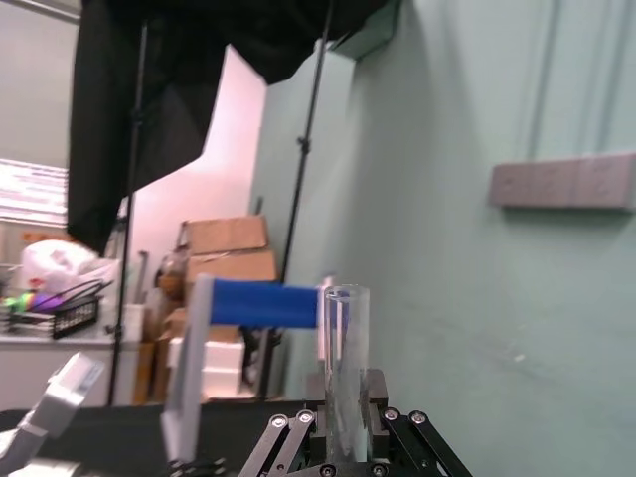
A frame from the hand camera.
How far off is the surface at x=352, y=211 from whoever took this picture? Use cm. 142.1 centimeters.
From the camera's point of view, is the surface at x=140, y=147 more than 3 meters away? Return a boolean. False
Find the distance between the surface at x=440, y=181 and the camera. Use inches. 40.4 inches.
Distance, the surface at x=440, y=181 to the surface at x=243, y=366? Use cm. 130.0 centimeters.
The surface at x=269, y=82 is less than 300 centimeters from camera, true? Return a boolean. True
